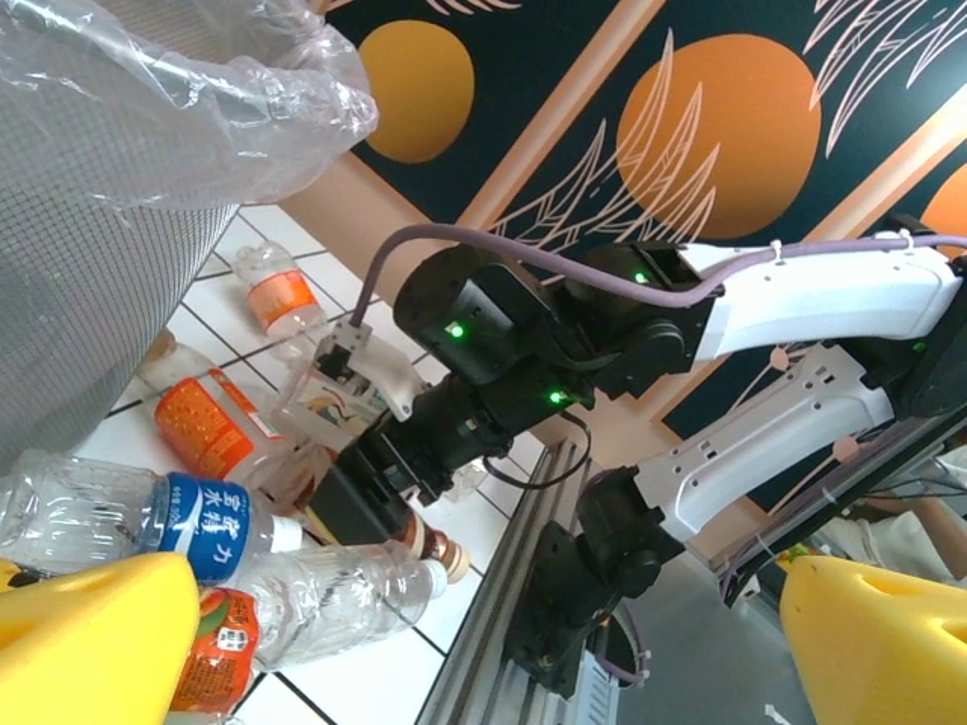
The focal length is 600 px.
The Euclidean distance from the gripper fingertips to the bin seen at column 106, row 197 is 8.4 in.
